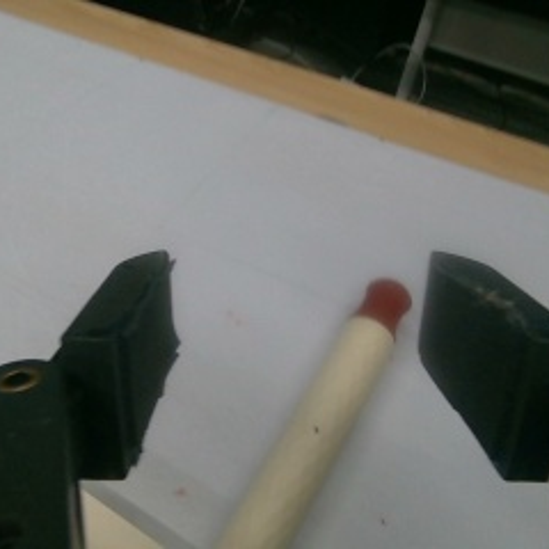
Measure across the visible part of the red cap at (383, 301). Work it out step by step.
Physical span ≈ 2.1 cm
Edge pixels: (367, 293), (406, 313)
Apparent span = √((406 − 367)² + (313 − 293)²) = 44 px
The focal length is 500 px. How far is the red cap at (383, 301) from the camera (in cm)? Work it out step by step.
Distance = focal length × physical span ÷ apparent span = 500 × 2.1 ÷ 44 = 23.9 cm
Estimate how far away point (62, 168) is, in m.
0.296
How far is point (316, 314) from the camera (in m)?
0.239
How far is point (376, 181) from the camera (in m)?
0.310
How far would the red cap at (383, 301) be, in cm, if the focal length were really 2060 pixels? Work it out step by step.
Distance = focal length × physical span ÷ apparent span = 2060 × 2.1 ÷ 44 = 98.3 cm
